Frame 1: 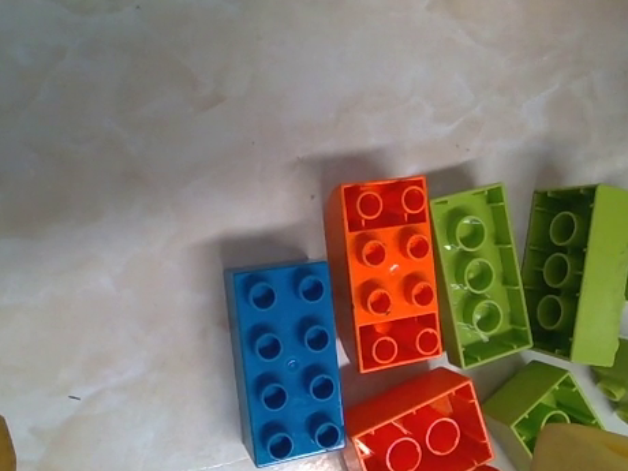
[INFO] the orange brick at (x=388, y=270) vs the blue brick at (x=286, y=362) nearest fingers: The blue brick
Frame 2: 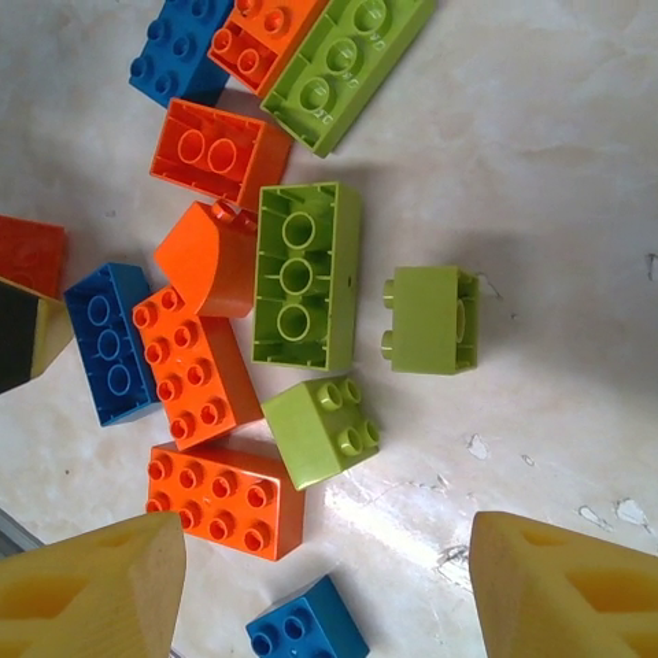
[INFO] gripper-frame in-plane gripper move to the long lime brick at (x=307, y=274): 6mm to the left, then 7mm up
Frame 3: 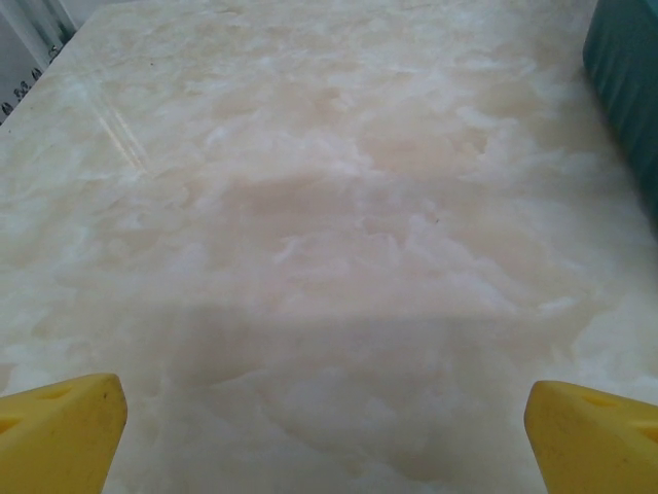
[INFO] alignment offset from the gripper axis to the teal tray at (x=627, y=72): 142mm to the right, then 64mm up
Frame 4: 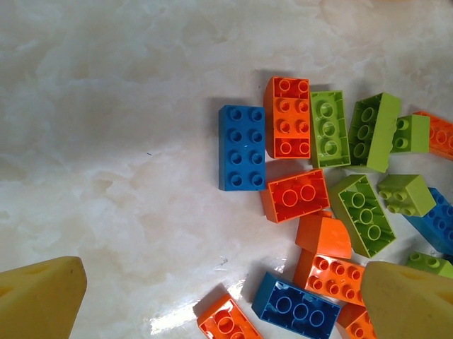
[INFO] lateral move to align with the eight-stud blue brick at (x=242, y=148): 13mm to the right
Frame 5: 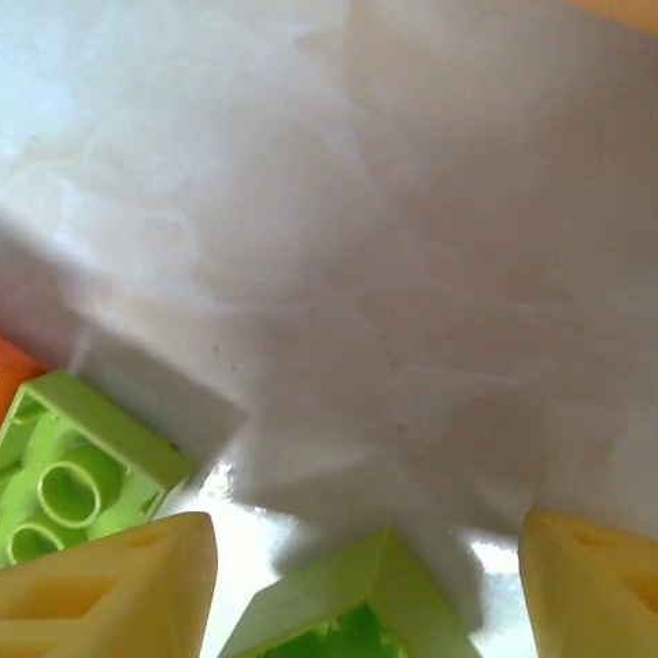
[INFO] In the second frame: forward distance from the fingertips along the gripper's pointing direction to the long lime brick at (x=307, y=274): 117mm
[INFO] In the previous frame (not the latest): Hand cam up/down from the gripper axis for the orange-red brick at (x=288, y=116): Up
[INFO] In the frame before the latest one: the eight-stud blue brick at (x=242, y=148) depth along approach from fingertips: 124mm
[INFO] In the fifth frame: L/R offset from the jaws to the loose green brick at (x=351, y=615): 3mm to the left
